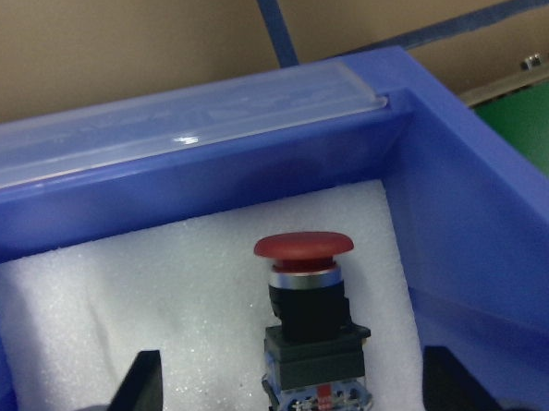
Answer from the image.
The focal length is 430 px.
how to center the jaws on the red button seen at x=307, y=302? left or right, up or down, how much
In metres, please. Roughly is fine. Use signs: + is left and up.
=> -0.01, 0.02
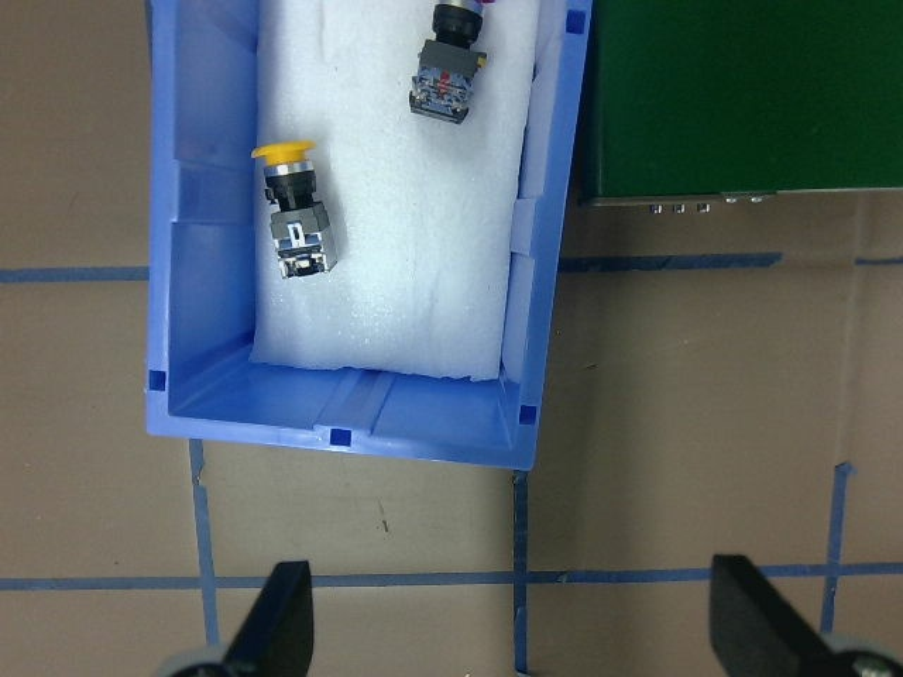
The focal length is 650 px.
how to center the jaws on the white foam liner seen at x=395, y=282? left or right, up or down, how much
In metres, please. Roughly is fine. Count left and up as positive.
=> 0.05, 0.06
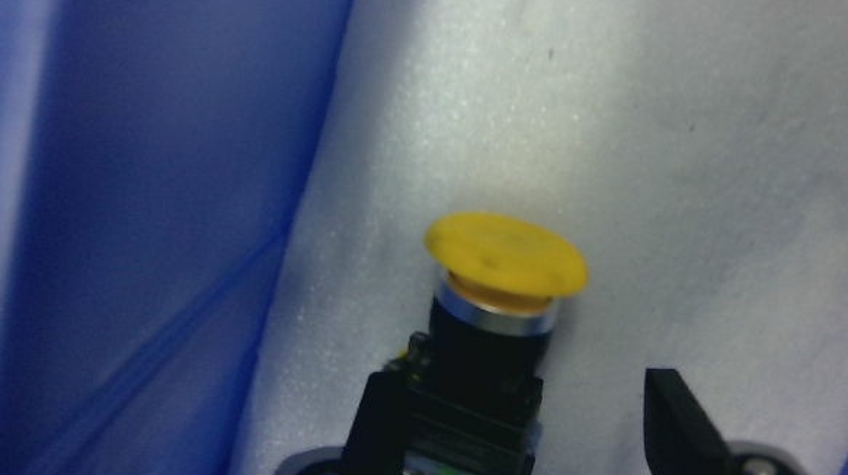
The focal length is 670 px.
how to center the jaws on the yellow button seen at x=508, y=256? left or right, up or down, how much
In metres, please. Roughly is fine. Use signs: + is left and up.
=> 0.00, 0.04
